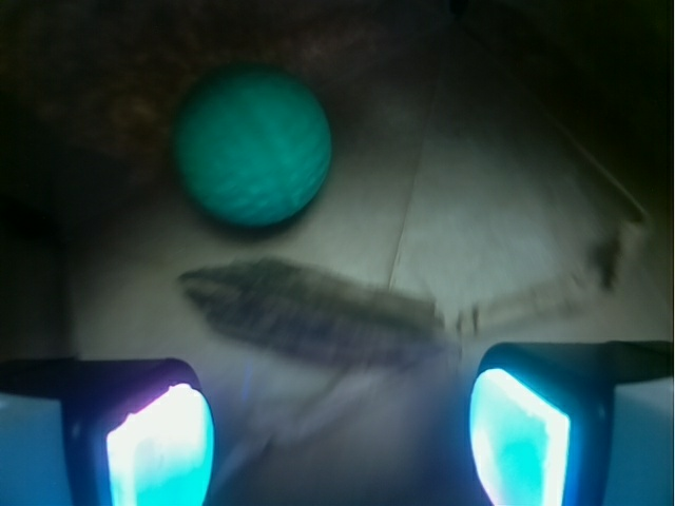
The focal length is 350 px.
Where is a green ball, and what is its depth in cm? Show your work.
Location: (253, 147)
Opposite edges: (195, 88), (309, 202)
Span in pixels = √((309 − 195)² + (202 − 88)²) = 161 px
Actual span ≈ 3.7 cm
Depth = focal length × actual span / span in pixels = 350 × 3.7 / 161 = 8.0 cm
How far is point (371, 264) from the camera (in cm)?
9.6
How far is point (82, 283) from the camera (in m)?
0.103
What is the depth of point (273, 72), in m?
0.080
